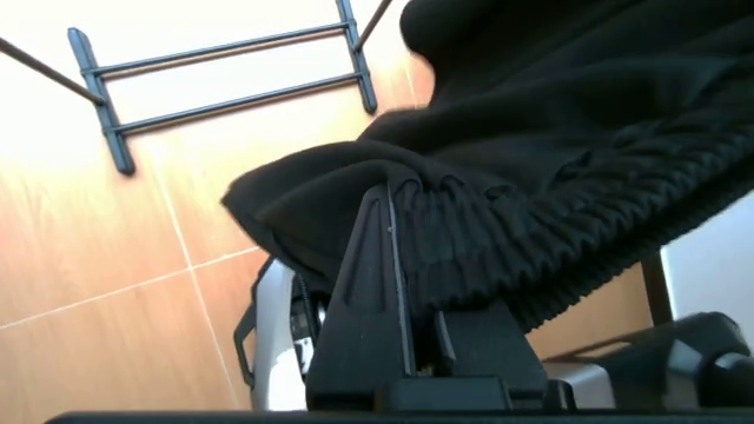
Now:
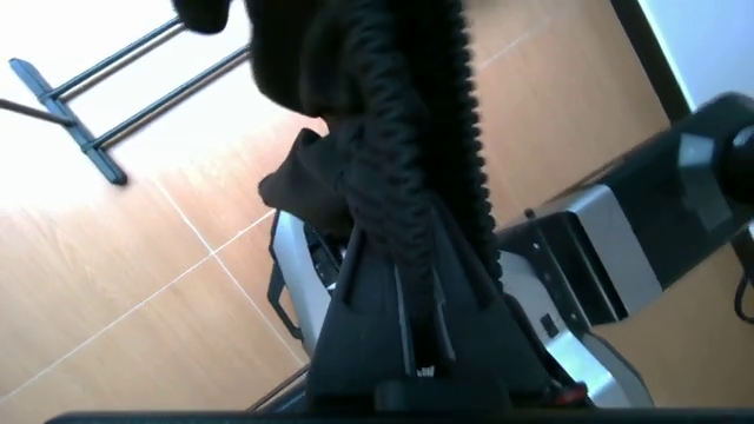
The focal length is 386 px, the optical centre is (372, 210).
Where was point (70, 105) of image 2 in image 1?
[107, 85]
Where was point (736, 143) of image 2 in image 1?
[720, 364]
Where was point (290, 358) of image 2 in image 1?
[228, 398]
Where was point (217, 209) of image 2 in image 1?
[211, 227]
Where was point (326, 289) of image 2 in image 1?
[294, 342]
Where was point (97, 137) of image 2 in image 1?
[122, 123]
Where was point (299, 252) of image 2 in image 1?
[280, 301]
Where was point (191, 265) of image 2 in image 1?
[165, 273]
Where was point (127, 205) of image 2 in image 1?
[125, 196]
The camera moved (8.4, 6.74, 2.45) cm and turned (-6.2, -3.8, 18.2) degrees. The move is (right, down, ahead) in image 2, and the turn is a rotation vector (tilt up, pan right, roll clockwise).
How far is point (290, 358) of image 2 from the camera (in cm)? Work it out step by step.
Same point in image 1: (228, 398)
Lens distortion: small
Corrected for the turn = (228, 398) rotated by (6.2, 3.8, -18.2) degrees = (317, 375)
Parallax in x = 317 - 290 = 27 px
Pixels from centre = 317 - 372 = -55 px
Depth = (focal length × move right - pixels from centre × move ahead) / parallax = (386 × 8.4 - (-55) × 2.45) / 27 = (3242.4 - (-134.75)) / 27 = 3377.15 / 27 = 125.1 cm
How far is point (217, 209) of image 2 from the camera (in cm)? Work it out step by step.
Same point in image 1: (211, 227)
Lens distortion: small
Corrected for the turn = (211, 227) rotated by (6.2, 3.8, -18.2) degrees = (247, 230)
Parallax in x = 247 - 217 = 30 px
Pixels from centre = 247 - 372 = -125 px
Depth = (focal length × move right - pixels from centre × move ahead) / parallax = (386 × 8.4 - (-125) × 2.45) / 30 = (3242.4 - (-306.25)) / 30 = 3548.65 / 30 = 118.3 cm
